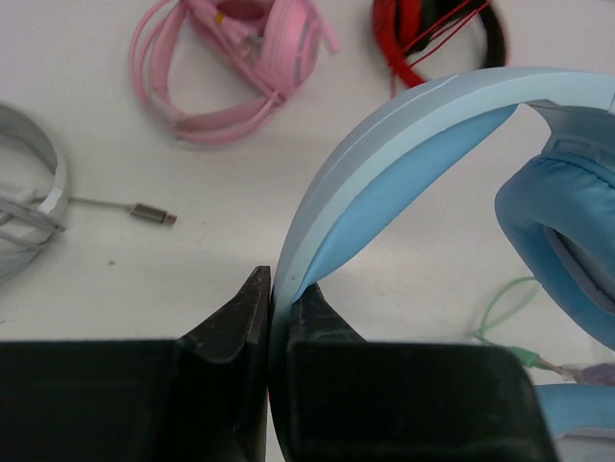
Comparing how far the headband at <384, 144> and point <502, 130> are from the camera, the farther is point <502, 130>.
The camera is separated from point <263, 66> by 39.3 centimeters.
How much farther point <484, 25> is than point <228, 246> from the camera: 7.5 centimeters.
